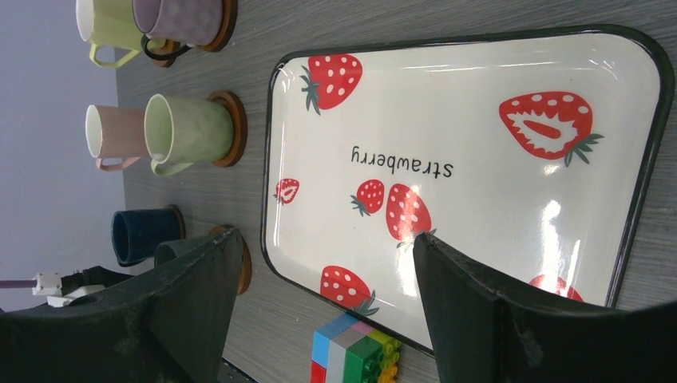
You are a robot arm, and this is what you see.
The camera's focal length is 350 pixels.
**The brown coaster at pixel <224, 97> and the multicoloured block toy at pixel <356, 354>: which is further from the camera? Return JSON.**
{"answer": "brown coaster"}

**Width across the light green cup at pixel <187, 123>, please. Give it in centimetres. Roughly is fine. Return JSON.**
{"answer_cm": 12}

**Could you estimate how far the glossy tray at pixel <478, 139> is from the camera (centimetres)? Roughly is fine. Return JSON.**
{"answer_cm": 27}

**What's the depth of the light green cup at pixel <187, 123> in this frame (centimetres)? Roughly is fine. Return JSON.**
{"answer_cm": 42}

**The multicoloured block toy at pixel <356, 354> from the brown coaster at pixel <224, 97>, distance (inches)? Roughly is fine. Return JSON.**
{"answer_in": 15}

